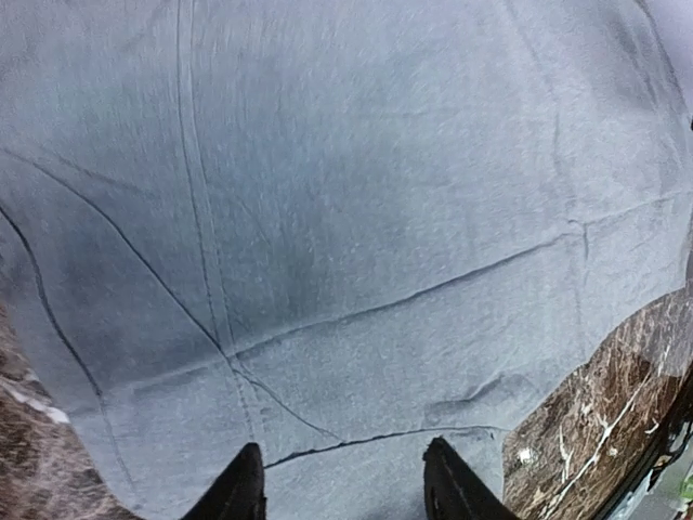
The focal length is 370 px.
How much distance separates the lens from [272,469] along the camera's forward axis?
0.255 feet

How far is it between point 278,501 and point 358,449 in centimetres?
4.5

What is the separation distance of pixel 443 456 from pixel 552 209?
0.186 meters

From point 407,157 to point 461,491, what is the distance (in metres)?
0.138

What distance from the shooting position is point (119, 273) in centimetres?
12.1

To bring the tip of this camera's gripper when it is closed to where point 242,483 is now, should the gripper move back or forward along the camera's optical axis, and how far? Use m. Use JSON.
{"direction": "back", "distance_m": 0.024}

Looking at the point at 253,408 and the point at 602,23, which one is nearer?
the point at 253,408

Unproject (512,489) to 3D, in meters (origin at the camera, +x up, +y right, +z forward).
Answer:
(-0.159, 0.122, 0.206)

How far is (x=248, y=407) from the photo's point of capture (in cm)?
14.0

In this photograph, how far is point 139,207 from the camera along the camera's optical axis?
0.123 metres

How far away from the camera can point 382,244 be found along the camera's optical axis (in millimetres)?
160

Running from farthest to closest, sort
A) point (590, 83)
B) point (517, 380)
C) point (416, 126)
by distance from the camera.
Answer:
point (590, 83)
point (517, 380)
point (416, 126)

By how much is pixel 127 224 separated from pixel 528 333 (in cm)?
21.4

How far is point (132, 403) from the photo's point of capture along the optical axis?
123mm

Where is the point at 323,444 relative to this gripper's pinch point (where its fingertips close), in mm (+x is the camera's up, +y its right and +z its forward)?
(-28, -9, 60)

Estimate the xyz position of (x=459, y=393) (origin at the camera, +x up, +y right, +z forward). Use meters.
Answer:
(-0.069, 0.064, 0.180)

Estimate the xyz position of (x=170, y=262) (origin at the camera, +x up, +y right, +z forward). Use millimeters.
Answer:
(0, -62, 128)

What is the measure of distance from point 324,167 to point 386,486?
0.158 m

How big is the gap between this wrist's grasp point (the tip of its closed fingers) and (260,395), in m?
0.060

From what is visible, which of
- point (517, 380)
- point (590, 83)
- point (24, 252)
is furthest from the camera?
point (590, 83)

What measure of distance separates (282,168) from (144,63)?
73 mm

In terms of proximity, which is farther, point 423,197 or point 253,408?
point 423,197

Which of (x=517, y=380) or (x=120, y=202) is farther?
(x=517, y=380)

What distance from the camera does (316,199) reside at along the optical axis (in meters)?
0.148

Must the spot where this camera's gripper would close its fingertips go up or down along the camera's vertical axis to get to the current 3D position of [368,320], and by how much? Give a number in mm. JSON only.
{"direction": "up", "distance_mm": 29}

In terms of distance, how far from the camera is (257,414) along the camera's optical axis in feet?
0.464

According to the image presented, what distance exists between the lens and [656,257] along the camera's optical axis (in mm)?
279
